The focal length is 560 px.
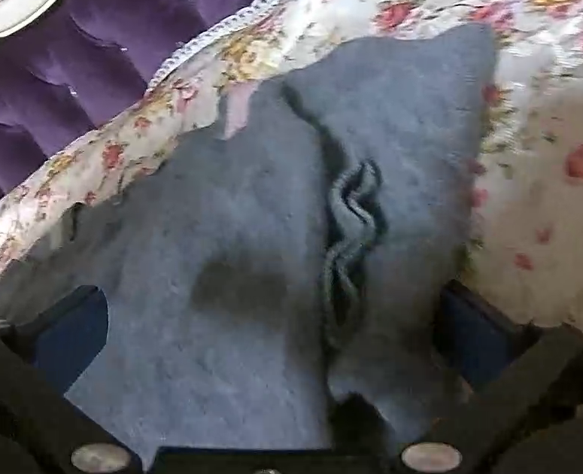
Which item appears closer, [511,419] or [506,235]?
[511,419]

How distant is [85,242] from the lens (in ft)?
1.12

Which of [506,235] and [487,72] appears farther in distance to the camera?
[487,72]

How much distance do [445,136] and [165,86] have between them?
0.32m

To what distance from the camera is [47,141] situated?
0.60m

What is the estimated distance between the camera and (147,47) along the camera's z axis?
0.49m

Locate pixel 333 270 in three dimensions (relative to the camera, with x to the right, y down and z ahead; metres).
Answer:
(0.011, 0.009, 0.148)

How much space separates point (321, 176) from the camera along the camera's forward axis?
171mm

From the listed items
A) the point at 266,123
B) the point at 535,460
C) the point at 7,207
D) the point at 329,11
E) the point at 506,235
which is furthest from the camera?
the point at 7,207

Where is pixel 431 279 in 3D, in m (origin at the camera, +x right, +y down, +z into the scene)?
(0.035, 0.011, 0.140)

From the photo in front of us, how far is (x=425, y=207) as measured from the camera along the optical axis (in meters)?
0.16

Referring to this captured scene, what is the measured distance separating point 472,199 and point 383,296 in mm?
44

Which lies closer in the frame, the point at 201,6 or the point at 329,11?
the point at 329,11

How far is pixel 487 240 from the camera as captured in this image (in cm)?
14.7

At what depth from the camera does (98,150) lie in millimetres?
428

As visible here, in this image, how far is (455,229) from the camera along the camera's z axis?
15.1 centimetres

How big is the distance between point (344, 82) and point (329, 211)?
0.08 m

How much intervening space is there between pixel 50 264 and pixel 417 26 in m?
0.27

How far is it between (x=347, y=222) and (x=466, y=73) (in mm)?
67

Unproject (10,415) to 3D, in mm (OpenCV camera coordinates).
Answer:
(-37, 25, 66)

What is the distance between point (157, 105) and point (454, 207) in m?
0.29

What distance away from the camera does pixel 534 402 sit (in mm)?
71

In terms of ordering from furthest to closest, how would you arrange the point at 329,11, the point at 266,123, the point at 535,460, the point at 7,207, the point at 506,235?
the point at 7,207
the point at 329,11
the point at 266,123
the point at 506,235
the point at 535,460
